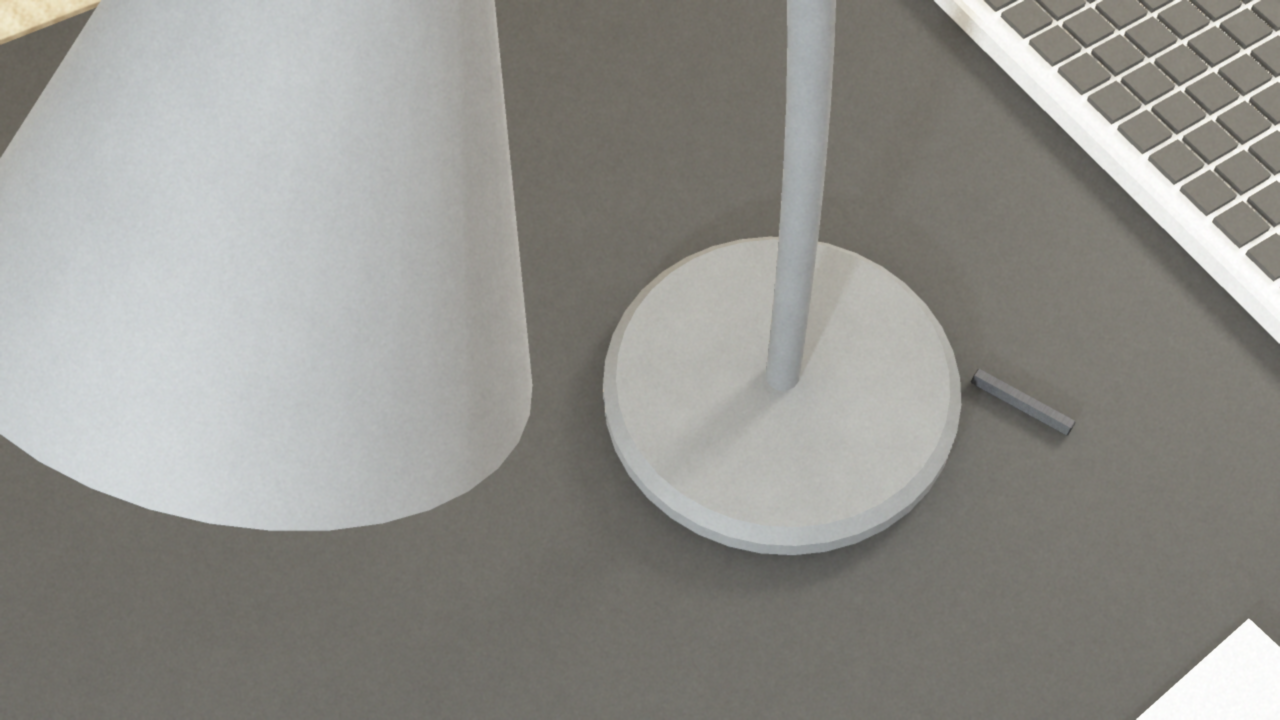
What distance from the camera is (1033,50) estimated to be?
2.295 ft

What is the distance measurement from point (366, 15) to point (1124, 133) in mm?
504

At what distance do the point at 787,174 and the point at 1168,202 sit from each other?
23.6cm

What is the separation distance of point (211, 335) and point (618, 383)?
0.373m

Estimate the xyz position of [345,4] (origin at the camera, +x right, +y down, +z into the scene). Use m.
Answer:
(-0.042, -0.051, 0.231)

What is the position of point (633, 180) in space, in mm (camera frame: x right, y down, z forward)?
(-3, -76, 681)

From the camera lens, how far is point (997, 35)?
2.311 feet

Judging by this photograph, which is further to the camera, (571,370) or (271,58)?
(571,370)

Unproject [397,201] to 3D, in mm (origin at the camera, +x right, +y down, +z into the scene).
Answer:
(-37, -24, 244)

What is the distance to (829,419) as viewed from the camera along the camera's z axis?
1.971 ft

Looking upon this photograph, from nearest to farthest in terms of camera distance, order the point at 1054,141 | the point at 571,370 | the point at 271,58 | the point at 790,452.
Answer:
1. the point at 271,58
2. the point at 790,452
3. the point at 571,370
4. the point at 1054,141

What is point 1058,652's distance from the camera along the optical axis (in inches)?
22.51

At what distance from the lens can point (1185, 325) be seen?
0.643 metres

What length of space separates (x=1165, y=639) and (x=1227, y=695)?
0.094ft

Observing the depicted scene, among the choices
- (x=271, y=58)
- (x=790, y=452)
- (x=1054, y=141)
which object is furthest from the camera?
(x=1054, y=141)

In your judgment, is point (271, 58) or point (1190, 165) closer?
point (271, 58)

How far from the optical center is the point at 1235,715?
0.553 metres

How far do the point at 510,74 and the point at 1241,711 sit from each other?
0.394 metres

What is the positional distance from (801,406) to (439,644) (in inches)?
6.26

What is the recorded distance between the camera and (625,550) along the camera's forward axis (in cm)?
59.3

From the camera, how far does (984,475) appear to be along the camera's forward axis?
608mm

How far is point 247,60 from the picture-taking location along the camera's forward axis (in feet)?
0.761
